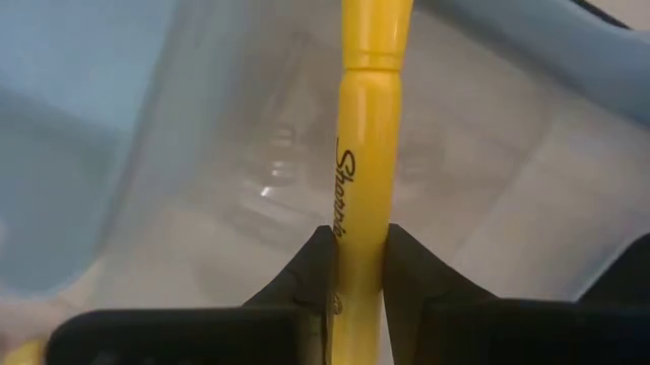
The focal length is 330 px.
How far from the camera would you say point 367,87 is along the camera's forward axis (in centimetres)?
8.2

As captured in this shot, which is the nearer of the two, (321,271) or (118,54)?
(321,271)

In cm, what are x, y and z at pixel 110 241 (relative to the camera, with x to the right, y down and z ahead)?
(-11.2, 3.0, 17.3)

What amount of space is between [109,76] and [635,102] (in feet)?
0.70

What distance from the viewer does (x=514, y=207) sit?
15.5cm

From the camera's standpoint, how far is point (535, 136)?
144 mm

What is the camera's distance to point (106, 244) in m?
0.17

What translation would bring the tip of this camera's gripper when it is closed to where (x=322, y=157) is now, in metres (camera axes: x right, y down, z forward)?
(-0.010, -0.031, 0.043)

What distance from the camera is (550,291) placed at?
16.8cm

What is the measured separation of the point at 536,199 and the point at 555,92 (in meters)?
0.05

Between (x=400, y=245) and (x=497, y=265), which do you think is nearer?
(x=400, y=245)

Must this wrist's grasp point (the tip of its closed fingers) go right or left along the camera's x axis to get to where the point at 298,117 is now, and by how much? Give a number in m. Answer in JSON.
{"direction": "left", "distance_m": 0.021}

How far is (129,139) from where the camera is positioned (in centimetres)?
15.2

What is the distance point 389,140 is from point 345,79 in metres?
0.02

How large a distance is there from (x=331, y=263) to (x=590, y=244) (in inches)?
6.03

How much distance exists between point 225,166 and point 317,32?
0.07 metres

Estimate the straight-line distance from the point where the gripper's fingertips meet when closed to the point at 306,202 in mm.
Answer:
54

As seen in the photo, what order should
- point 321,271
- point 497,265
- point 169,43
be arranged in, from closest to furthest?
1. point 321,271
2. point 169,43
3. point 497,265

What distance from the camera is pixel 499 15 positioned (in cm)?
11.4

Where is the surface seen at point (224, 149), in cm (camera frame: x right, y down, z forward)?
(-4.5, -1.6, 15.3)

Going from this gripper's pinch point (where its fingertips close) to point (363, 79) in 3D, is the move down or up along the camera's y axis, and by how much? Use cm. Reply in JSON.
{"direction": "up", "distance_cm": 4.5}

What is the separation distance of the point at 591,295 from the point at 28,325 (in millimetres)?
309

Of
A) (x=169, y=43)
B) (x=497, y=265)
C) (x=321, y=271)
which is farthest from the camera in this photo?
(x=497, y=265)

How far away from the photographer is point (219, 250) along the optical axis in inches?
6.69

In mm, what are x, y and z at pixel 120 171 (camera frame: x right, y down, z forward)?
(-98, -6, 159)

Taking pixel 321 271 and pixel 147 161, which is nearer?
pixel 321 271

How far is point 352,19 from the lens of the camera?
8.1 centimetres
